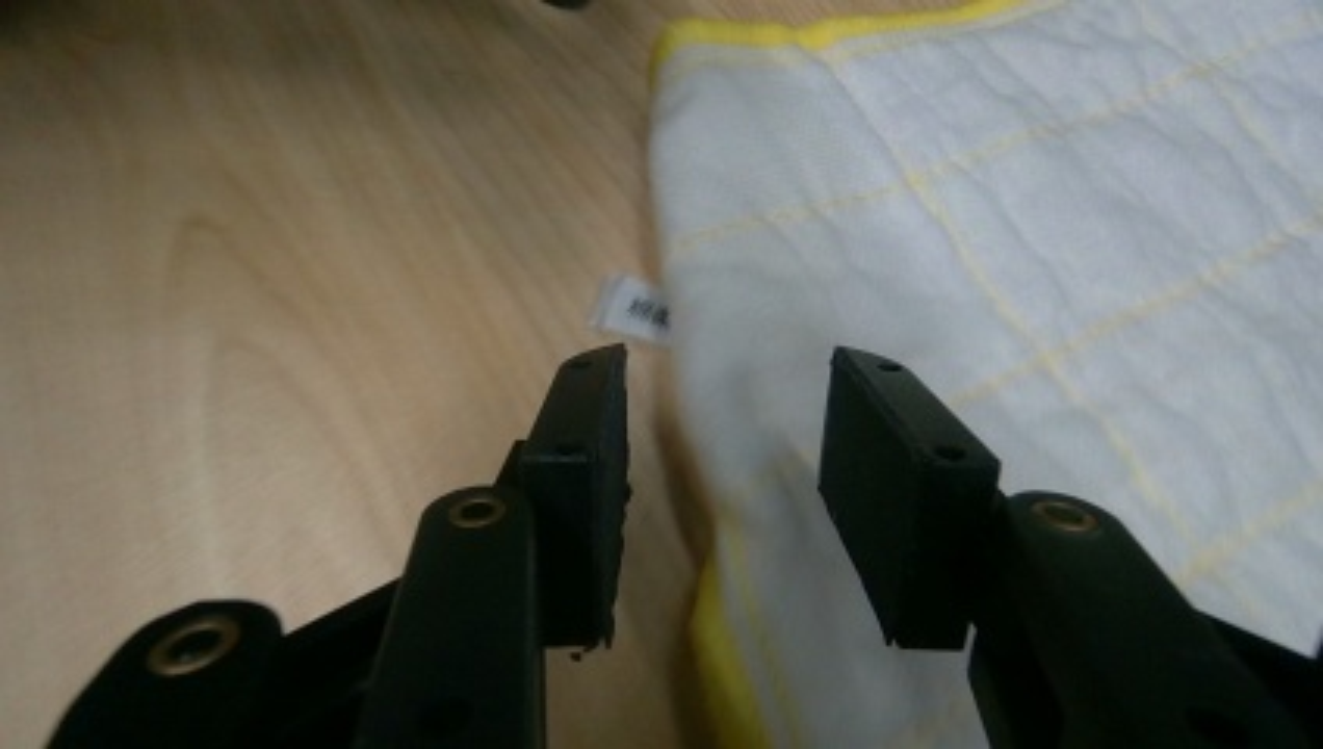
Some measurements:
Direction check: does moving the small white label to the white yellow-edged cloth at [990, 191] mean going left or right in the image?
right
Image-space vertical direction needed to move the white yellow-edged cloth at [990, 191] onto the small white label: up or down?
down
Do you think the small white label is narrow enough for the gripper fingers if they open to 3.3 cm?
yes
